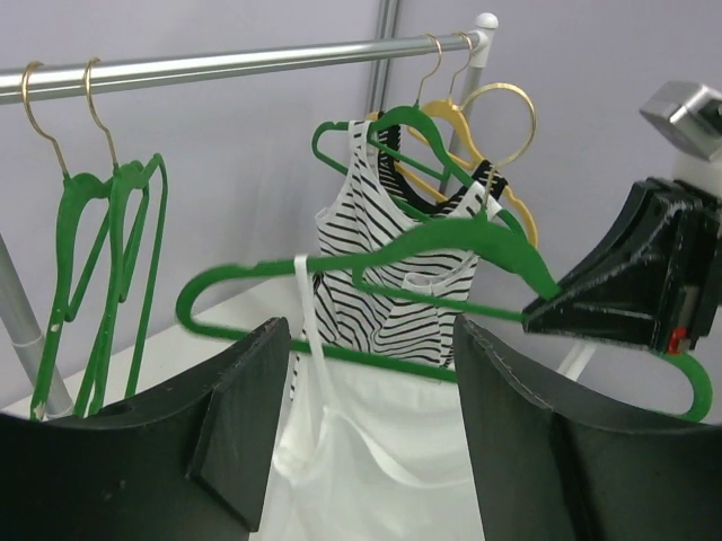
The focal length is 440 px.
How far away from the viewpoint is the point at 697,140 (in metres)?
0.239

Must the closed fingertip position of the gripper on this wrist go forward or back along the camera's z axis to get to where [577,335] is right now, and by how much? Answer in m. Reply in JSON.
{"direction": "forward", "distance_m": 0.150}

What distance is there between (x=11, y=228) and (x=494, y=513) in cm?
68.6

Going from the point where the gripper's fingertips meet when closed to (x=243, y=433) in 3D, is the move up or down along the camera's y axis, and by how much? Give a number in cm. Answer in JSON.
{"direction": "down", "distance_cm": 1.7}

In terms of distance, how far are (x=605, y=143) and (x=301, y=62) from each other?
0.510m

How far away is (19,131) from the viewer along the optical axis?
1.700ft

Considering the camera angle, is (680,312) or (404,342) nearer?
(680,312)

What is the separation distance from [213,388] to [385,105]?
0.939 meters

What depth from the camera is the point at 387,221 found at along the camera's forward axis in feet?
2.032

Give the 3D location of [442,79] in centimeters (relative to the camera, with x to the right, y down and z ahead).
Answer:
(14.3, -36.1, 82.6)

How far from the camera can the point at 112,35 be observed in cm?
54.7

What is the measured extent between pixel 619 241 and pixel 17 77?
15.49 inches

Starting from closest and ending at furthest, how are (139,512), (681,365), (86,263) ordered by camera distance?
(139,512) < (681,365) < (86,263)

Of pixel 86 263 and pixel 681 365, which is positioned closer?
pixel 681 365

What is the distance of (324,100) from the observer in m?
0.854

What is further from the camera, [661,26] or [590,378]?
[590,378]

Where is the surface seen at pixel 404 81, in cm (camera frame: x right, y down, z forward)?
(7.7, -38.6, 89.2)

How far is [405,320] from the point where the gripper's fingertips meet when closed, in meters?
0.457

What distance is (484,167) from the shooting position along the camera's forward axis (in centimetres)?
56.1

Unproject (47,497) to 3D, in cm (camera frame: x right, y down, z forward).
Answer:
(-3.3, 2.3, 4.5)

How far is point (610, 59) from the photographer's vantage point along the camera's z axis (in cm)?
63.2

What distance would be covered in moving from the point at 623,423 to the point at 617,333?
0.863 feet

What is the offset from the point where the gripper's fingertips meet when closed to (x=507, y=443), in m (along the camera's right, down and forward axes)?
(0.028, 0.016, -0.059)

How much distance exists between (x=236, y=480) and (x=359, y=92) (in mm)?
923

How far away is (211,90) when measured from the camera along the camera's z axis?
0.671 m

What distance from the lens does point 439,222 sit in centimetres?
28.8

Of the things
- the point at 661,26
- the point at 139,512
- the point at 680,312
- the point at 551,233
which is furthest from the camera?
the point at 551,233
